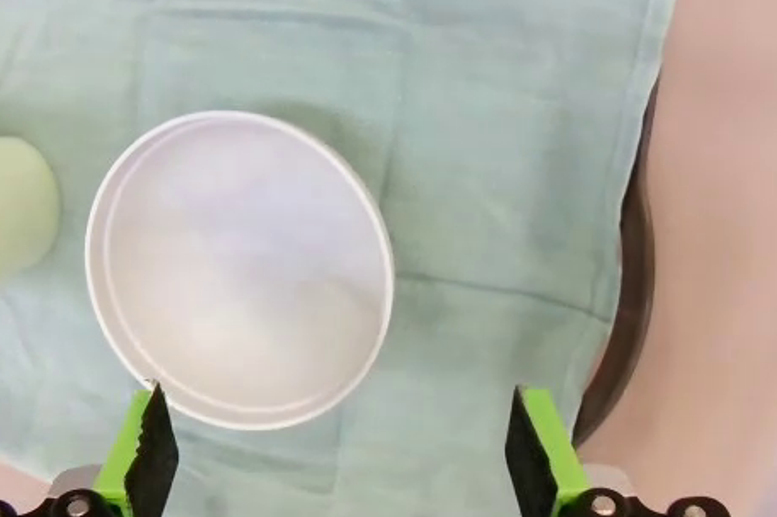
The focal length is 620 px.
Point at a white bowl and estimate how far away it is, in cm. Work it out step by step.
Pixel: (240, 259)
Endpoints: (87, 271), (391, 271)
Apparent span = 391 − 87 = 304 px
Actual span ≈ 11.3 cm
Depth = focal length × actual span / apparent span = 620 × 11.3 / 304 = 23.0 cm
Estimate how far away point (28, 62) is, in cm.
26.5
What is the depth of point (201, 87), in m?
0.249
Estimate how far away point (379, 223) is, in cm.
21.3
